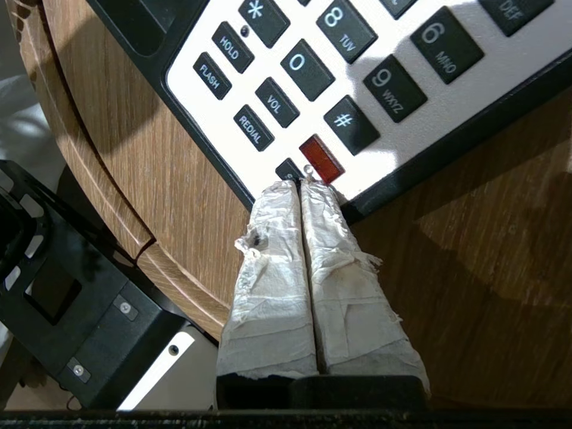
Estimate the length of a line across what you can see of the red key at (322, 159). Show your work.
Real size ≈ 1.5 cm
Edge pixels: (307, 140), (336, 178)
Size in the image = sqrt((336 - 307)^2 + (178 - 140)^2) = 48 px
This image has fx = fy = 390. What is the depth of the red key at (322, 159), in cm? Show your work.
Distance from the camera = focal length * real size / size in the image = 390 * 1.5 / 48 = 12.2 cm
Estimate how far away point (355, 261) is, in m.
0.09
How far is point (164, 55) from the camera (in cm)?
13.5
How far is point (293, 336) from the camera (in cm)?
7.3
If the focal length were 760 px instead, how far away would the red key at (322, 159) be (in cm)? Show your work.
Distance from the camera = focal length * real size / size in the image = 760 * 1.5 / 48 = 23.8 cm
